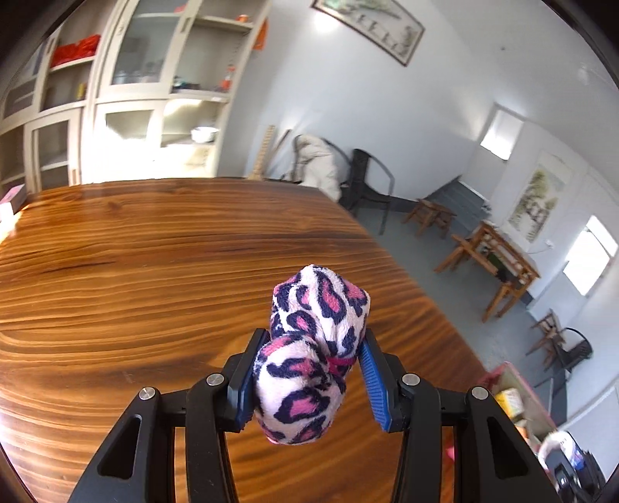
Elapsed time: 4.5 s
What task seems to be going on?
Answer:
Handling a soft fabric item
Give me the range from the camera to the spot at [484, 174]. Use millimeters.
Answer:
I'd say 3256 mm.
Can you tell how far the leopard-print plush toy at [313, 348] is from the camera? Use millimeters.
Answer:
That's 85 mm.
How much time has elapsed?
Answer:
4.5 seconds have elapsed.
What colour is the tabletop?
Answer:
The tabletop is brown.
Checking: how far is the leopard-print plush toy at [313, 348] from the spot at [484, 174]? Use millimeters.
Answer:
I get 4798 mm.
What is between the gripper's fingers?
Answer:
A fuzzy white item with pink and dark purple leopard spots is between the fingers.
